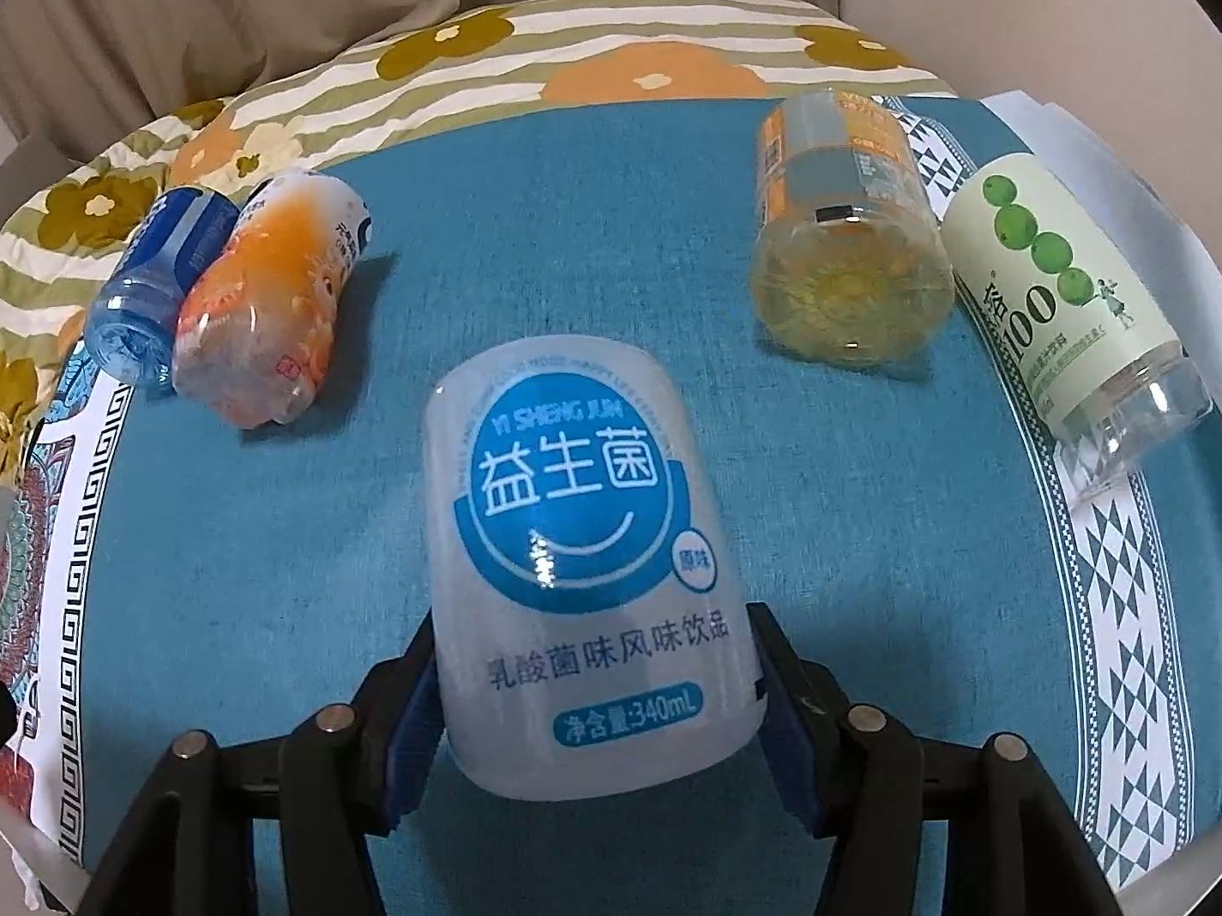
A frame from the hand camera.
How far away from the viewer does the blue label at pixel (x=573, y=512) sit? 7.6 centimetres
Quick check: the blue label at pixel (x=573, y=512) wider than 2 centimetres? True or false? true
